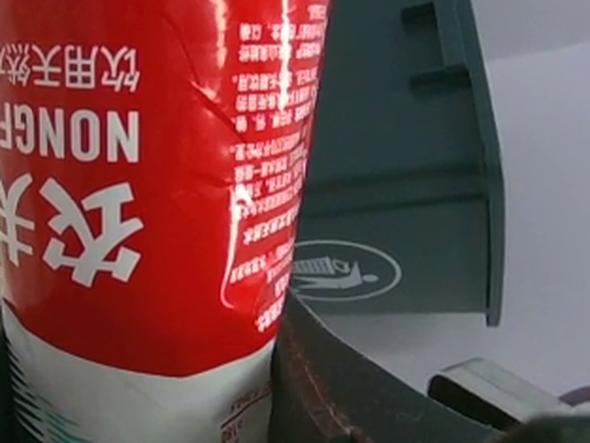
Input: Tell me if point (x=95, y=204) is beyond 6 centimetres from the camera.
1) No
2) Yes
Output: 2)
Input: Point (x=523, y=274) and point (x=195, y=268): which is further from the camera?
1) point (x=195, y=268)
2) point (x=523, y=274)
Output: 2)
Input: Depth of point (x=349, y=57) from the viewer?
1) 103 centimetres
2) 65 centimetres
Output: 2)
Input: Estimate the distance between the camera and point (x=572, y=225).
1) 135 centimetres
2) 90 centimetres
3) 201 centimetres
4) 60 centimetres
Output: 2)
